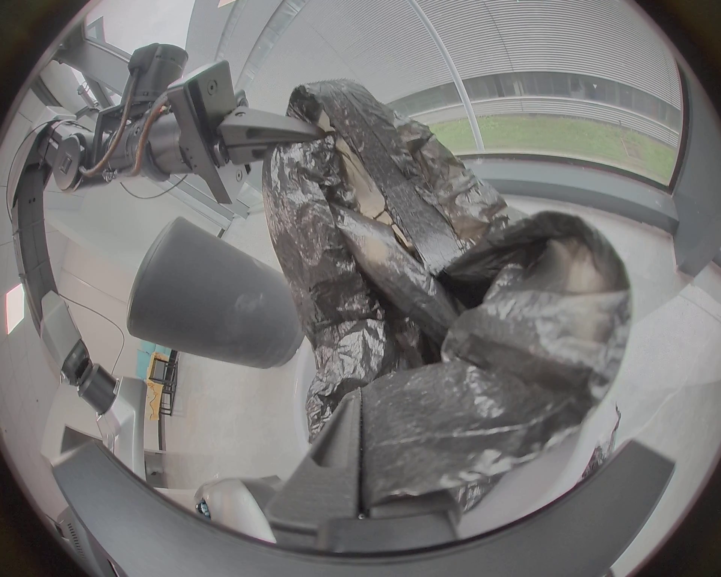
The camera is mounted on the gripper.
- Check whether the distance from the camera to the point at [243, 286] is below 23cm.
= No
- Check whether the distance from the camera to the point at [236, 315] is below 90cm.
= Yes
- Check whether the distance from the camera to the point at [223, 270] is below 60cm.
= Yes
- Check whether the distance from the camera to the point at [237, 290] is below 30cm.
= No
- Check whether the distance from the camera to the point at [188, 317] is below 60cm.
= Yes
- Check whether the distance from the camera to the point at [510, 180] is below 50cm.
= Yes
